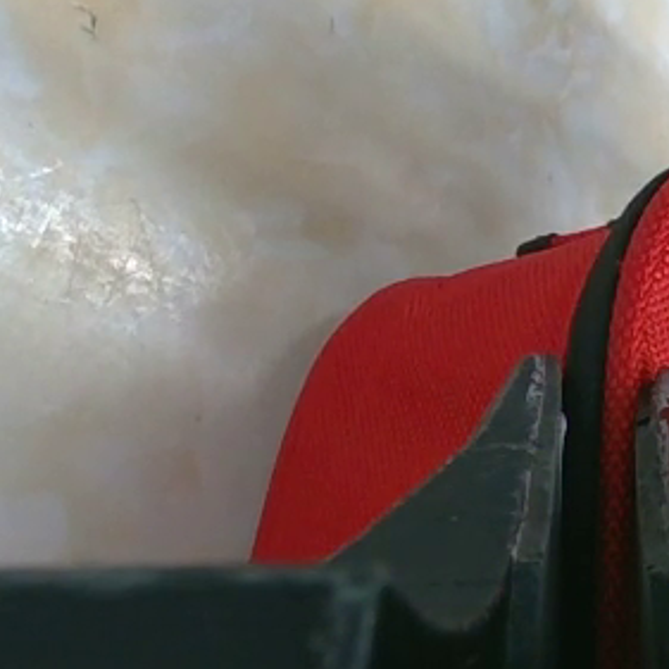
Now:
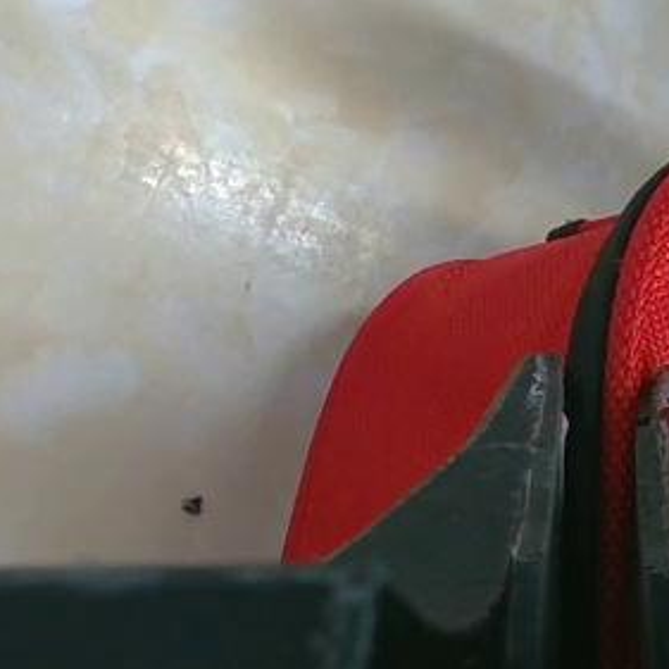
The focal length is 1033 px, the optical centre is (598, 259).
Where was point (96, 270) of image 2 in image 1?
[28, 402]
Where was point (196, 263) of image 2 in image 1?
[141, 393]
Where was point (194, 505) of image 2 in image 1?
out of view
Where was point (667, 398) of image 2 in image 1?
on the gripper
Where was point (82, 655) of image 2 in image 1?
on the gripper
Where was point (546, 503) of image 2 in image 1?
on the gripper
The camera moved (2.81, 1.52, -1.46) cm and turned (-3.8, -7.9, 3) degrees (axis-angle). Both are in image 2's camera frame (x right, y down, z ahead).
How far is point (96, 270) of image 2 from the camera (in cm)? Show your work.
Same point in image 1: (28, 402)
Lens distortion: small
With the camera's turn undone = (28, 402) rotated by (3.8, 7.9, -3) degrees = (211, 350)
Parallax in x = 211 - 96 = 115 px
Pixels from centre = 211 - 598 = -387 px
Depth = (focal length * move right - pixels from centre * move ahead) / parallax = (1033 * 2.81 - (-387) * (-1.46)) / 115 = (2902.73 - 565.02) / 115 = 2337.71 / 115 = 20.3 cm
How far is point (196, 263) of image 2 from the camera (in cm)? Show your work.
Same point in image 1: (141, 393)
Lens distortion: small
With the camera's turn undone = (141, 393) rotated by (3.8, 7.9, -3) degrees = (310, 338)
Parallax in x = 310 - 196 = 114 px
Pixels from centre = 310 - 598 = -288 px
Depth = (focal length * move right - pixels from centre * move ahead) / parallax = (1033 * 2.81 - (-288) * (-1.46)) / 114 = (2902.73 - 420.48) / 114 = 2482.25 / 114 = 21.8 cm
